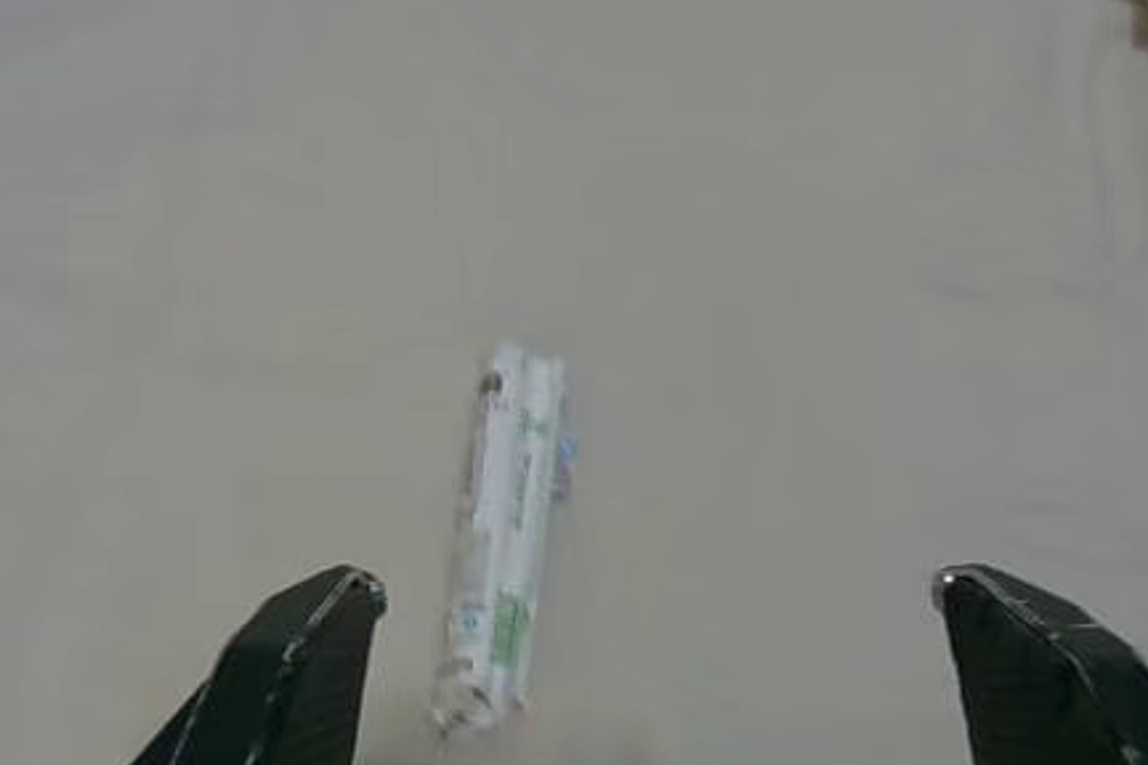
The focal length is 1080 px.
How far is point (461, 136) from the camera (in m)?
0.479
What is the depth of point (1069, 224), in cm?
46.3
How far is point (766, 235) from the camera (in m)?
0.454
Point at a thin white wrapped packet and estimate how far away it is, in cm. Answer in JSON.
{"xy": [500, 535], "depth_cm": 36.3}
